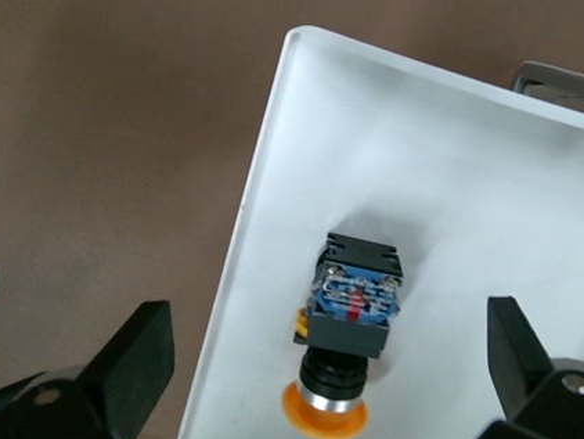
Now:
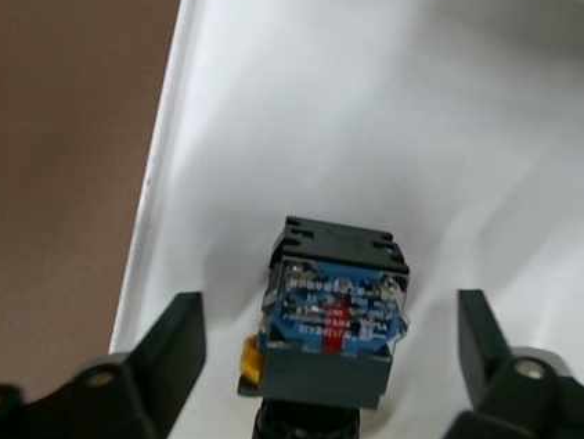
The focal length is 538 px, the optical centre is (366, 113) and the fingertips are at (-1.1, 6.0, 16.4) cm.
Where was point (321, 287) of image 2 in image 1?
[347, 281]
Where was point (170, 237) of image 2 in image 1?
[253, 241]
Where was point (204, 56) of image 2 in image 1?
[282, 128]
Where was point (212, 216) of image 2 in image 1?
[282, 229]
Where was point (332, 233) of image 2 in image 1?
[357, 246]
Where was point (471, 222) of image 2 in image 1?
[452, 243]
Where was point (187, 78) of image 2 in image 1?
[270, 142]
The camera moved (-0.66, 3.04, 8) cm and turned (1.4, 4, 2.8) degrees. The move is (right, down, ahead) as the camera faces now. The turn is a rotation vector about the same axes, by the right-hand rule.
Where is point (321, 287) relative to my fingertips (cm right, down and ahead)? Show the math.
Same point in image 1: (347, 281)
Lens distortion: small
Corrected for the turn = (347, 281) rotated by (-1.4, -4, -2.8) degrees = (318, 298)
Disparity in y = 298 − 287 = 11 px
Pixels from centre = 298 − 113 = 185 px
Depth = (focal length × move down − pixels from centre × move ahead) ÷ disparity = (538 × 3.04 − 185 × 8) ÷ 11 = (1635.52 − 1480) ÷ 11 = 155.52 ÷ 11 = 14.1 cm
Right of the camera = (x − centre x) × depth ÷ focal length = (321 − 366) × 14.1 ÷ 538 = -1.2 cm
Down from the camera = (y − centre y) × depth ÷ focal length = (287 − 113) × 14.1 ÷ 538 = 4.6 cm
Offset = (right, down, depth) − fingertips = (-1.2, 4.6, 14.1) − (-1.1, 6.0, 16.4) = (-0.1, -1.4, -2.3) cm
Would the fingertips close on that exact spot? maybe
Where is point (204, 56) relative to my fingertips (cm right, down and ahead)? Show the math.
Same point in image 1: (282, 128)
Lens distortion: small
Corrected for the turn = (282, 128) rotated by (-1.4, -4, -2.8) degrees = (244, 147)
Disparity in y = 147 − 56 = 91 px
Pixels from centre = 147 − 113 = 34 px
Depth = (focal length × move down − pixels from centre × move ahead) ÷ disparity = (538 × 3.04 − 34 × 8) ÷ 91 = (1635.52 − 272) ÷ 91 = 1363.52 ÷ 91 = 15.0 cm
Right of the camera = (x − centre x) × depth ÷ focal length = (204 − 366) × 15.0 ÷ 538 = -4.5 cm
Down from the camera = (y − centre y) × depth ÷ focal length = (56 − 113) × 15.0 ÷ 538 = -1.6 cm
Offset = (right, down, depth) − fingertips = (-4.5, -1.6, 15.0) − (-1.1, 6.0, 16.4) = (-3.4, -7.6, -1.4) cm
Would the fingertips close on that exact spot? no
